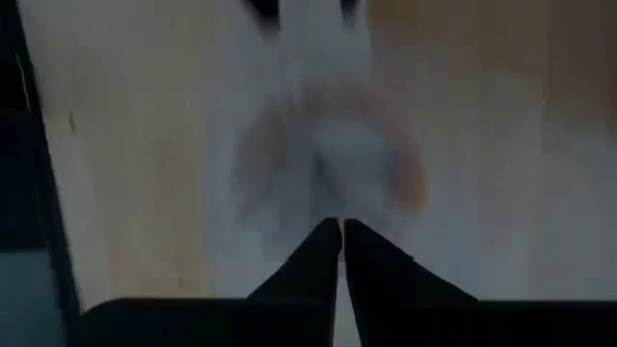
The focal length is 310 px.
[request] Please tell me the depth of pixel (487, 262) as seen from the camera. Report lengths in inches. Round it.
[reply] around 9 inches
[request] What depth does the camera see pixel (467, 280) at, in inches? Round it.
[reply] around 9 inches
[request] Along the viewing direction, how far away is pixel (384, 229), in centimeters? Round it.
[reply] around 23 centimeters
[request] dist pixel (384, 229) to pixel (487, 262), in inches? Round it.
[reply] around 3 inches
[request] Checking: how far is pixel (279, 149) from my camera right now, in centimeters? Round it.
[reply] around 22 centimeters
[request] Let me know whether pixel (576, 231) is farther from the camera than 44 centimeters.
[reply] no
